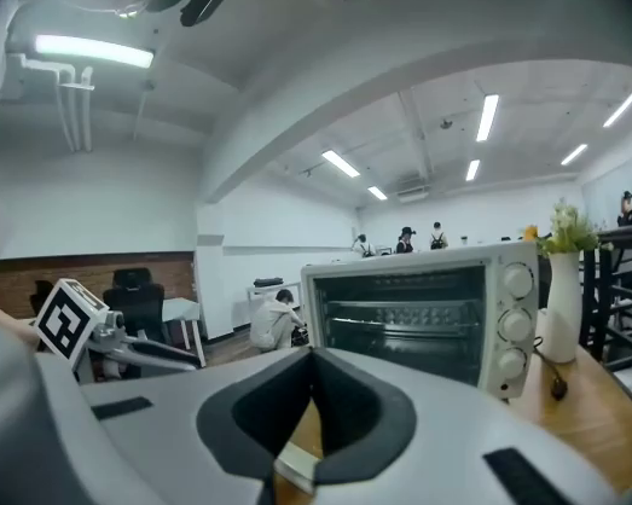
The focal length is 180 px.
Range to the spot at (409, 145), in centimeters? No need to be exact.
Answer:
347 cm.
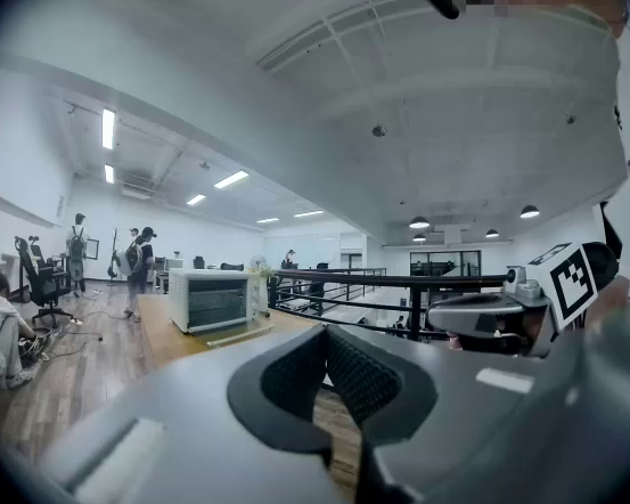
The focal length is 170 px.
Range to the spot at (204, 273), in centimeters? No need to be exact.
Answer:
73 cm.
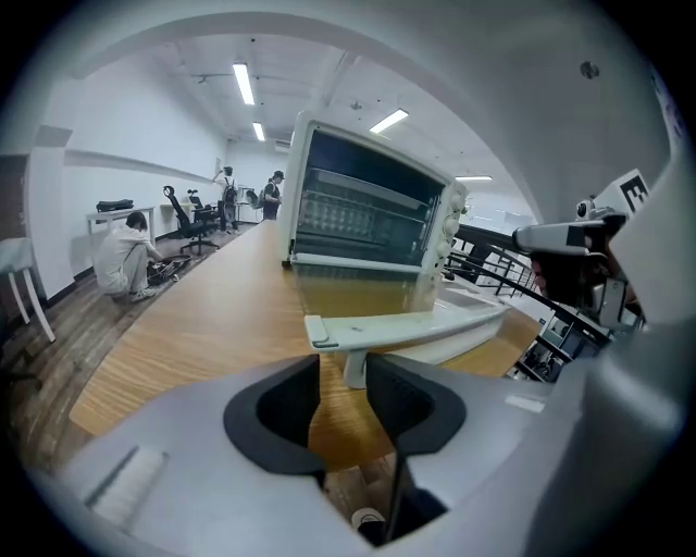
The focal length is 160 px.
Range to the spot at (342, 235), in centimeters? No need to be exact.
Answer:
33 cm.
